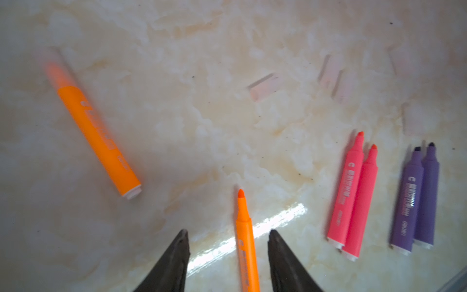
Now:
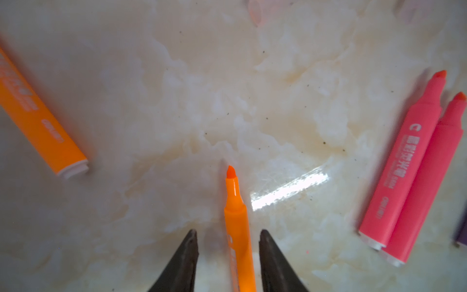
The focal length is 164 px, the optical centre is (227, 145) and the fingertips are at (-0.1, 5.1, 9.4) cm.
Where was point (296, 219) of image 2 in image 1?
[284, 229]
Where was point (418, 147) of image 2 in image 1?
[354, 177]
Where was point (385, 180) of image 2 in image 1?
[338, 199]
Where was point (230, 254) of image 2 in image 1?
[240, 255]
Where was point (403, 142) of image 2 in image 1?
[346, 174]
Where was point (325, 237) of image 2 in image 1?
[305, 243]
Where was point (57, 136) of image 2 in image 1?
[125, 167]
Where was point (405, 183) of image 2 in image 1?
[350, 200]
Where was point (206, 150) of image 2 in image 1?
[223, 178]
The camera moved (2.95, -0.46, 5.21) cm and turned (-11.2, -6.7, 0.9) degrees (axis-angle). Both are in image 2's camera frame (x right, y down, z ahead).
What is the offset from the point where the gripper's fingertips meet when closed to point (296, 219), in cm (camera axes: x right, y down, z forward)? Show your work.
Match in image 1: (284, 229)
Lens distortion: small, but non-square pixels can throw off triangulation
Depth by eye ≈ 11.9 cm
Right of the camera ≈ 5.0 cm
Down from the camera ≈ 5.0 cm
From the fingertips = (right, down, depth) - fingertips = (5.0, 5.0, 11.9) - (-0.1, 5.1, 9.4) = (5.1, -0.1, 2.5) cm
Would closing now pinch that exact spot? no
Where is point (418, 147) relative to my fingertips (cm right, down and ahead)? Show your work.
Match in image 1: (354, 177)
Lens distortion: small
With the camera's turn undone = (354, 177) rotated by (11.2, 6.7, -0.9) degrees = (385, 144)
Shift in x = 385 - 418 = -33 px
Pixels from centre = 385 - 227 = 158 px
Depth = (focal length × move right - pixels from centre × move ahead) / shift = (164 × 2.95 - 158 × 5.21) / (-33) = (483.8 - 823.18) / (-33) = -339.38 / (-33) = 10.3 cm
Right of the camera = (x - centre x) × depth / focal length = (418 - 227) × 10.3 / 164 = 12.0 cm
Down from the camera = (y - centre y) × depth / focal length = (147 - 145) × 10.3 / 164 = 0.1 cm
From the fingertips = (right, down, depth) - fingertips = (12.0, 0.1, 10.3) - (-0.1, 5.1, 9.4) = (12.1, -5.0, 0.9) cm
Would closing now pinch that exact spot? no
